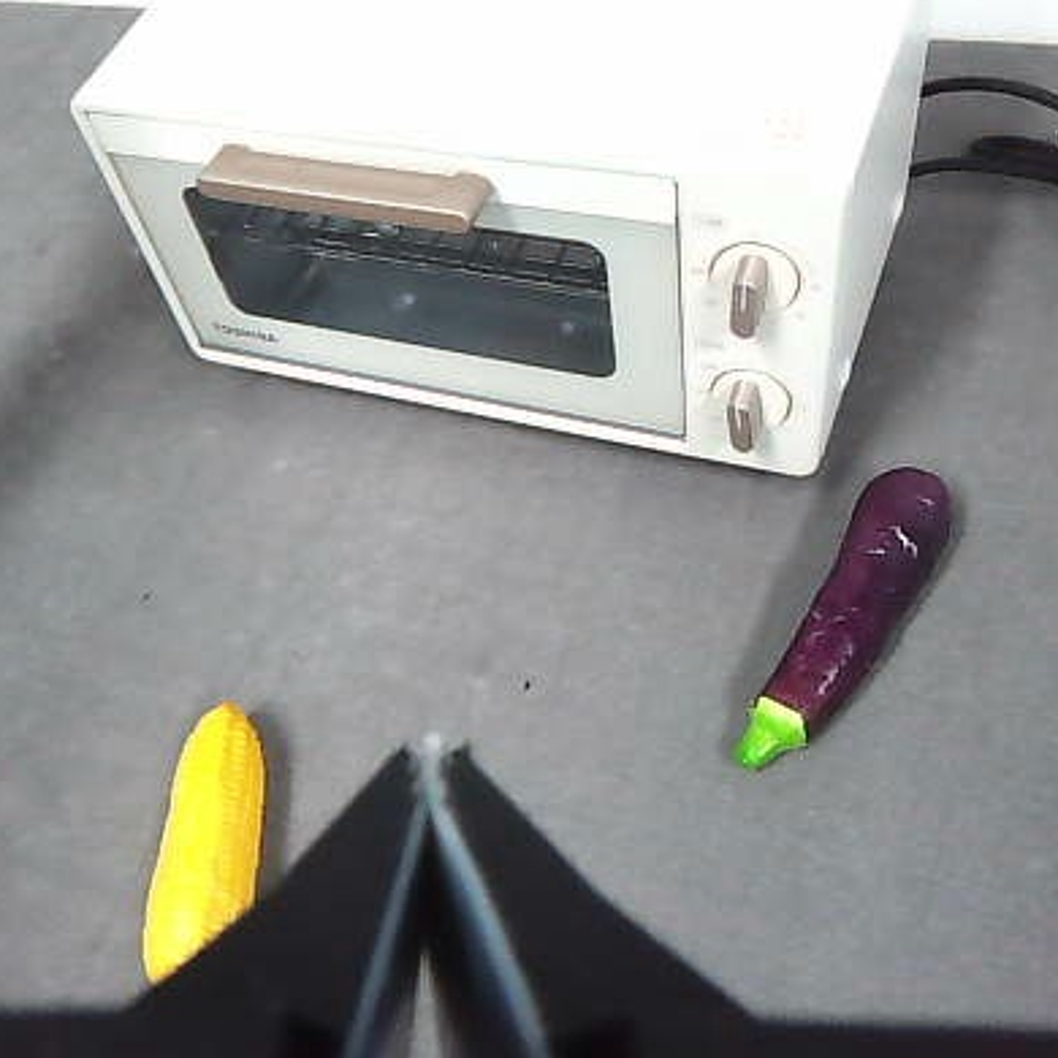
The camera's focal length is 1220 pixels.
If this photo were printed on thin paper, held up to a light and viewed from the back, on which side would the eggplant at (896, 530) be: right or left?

Left.

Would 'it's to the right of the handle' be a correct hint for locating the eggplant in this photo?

Yes.

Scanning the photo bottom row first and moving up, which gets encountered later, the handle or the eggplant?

The handle.

